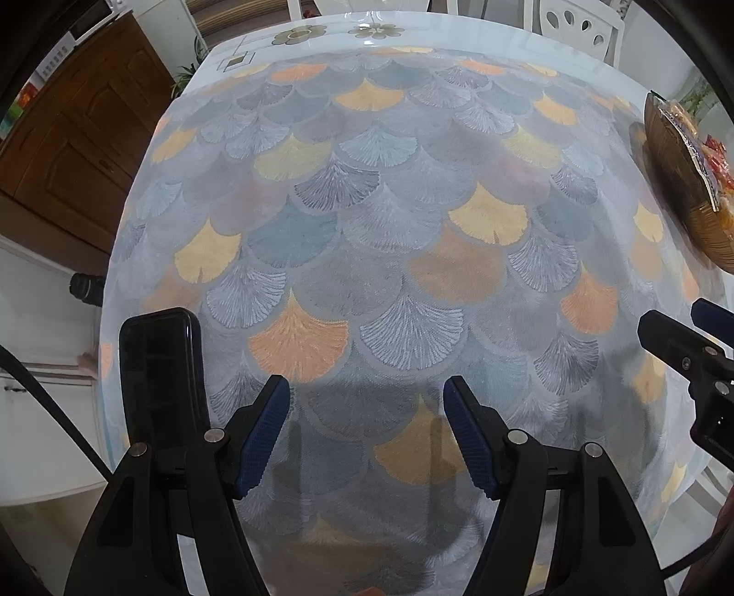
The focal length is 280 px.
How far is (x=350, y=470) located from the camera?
5.25 inches

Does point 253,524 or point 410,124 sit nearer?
point 253,524

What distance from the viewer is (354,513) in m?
0.127

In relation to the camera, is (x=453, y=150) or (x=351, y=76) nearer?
(x=453, y=150)

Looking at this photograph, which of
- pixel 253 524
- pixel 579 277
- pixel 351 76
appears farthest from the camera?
pixel 351 76

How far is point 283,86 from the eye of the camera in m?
0.203

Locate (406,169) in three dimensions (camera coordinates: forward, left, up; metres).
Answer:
(0.172, -0.029, 0.091)

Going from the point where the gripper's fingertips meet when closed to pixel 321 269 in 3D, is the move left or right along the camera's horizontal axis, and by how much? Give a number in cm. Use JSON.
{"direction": "left", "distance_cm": 2.3}

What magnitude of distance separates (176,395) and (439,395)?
0.153 meters

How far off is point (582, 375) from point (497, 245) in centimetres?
10.1

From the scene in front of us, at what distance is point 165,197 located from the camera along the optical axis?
0.594ft

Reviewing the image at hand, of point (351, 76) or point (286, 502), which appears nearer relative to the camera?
point (286, 502)

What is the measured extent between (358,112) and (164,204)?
17.4 cm

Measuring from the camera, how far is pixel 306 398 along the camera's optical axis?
5.64 inches

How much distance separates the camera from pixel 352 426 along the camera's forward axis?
139 millimetres

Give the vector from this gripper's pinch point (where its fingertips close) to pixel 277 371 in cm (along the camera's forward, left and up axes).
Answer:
(1.7, 4.7, -0.1)

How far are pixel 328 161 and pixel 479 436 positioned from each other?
18.3 cm

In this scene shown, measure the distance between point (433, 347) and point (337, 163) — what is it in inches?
5.27

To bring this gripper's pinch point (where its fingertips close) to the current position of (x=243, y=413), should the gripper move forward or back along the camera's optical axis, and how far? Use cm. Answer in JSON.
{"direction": "back", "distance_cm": 4.4}

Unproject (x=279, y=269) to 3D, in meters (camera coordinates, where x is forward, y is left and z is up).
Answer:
(0.160, 0.049, 0.022)

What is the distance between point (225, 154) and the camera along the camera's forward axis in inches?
7.31

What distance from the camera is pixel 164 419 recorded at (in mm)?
135

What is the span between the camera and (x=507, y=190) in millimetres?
165

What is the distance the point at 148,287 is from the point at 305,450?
0.521ft

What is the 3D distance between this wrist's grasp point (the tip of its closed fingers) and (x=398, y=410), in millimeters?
28

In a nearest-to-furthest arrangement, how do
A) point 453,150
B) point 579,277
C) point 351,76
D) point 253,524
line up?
point 253,524
point 579,277
point 453,150
point 351,76

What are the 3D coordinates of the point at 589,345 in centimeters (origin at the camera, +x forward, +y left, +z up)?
(13.9, -14.7, -2.5)
